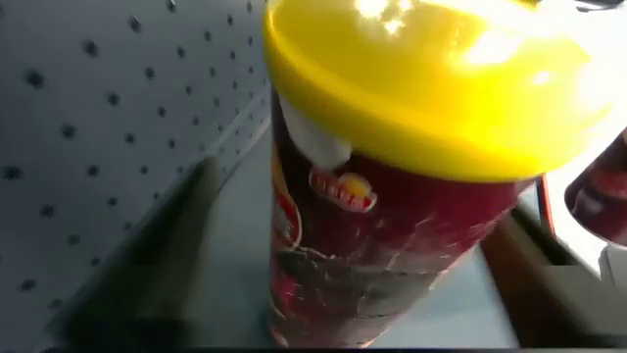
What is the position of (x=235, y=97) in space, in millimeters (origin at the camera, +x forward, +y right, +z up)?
(254, -62, 68)

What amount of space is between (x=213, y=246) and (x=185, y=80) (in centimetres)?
11.9

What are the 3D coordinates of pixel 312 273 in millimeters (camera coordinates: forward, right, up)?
(88, 0, -25)

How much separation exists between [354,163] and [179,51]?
6.37 inches

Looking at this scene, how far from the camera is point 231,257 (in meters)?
0.235

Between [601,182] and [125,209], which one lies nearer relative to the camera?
[125,209]

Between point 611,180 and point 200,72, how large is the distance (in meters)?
0.285

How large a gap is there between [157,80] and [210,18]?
2.23 inches

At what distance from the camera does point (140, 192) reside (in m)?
0.182

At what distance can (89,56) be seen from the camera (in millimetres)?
128

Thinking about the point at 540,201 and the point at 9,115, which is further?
the point at 540,201

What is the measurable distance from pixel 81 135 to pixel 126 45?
0.045 m

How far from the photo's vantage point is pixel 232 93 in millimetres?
249

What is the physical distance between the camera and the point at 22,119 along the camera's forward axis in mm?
112

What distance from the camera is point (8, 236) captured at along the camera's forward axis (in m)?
0.121

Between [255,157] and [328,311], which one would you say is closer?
[328,311]

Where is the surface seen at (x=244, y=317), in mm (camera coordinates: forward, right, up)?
(209, -45, -88)

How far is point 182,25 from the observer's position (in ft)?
0.566

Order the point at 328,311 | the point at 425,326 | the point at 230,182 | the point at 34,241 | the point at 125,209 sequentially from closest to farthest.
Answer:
1. the point at 328,311
2. the point at 34,241
3. the point at 125,209
4. the point at 425,326
5. the point at 230,182

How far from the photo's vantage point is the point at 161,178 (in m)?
0.197

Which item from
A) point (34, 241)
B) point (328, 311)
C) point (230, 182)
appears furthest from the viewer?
point (230, 182)

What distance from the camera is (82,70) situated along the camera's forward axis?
0.417 feet

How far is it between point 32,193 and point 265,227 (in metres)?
0.153
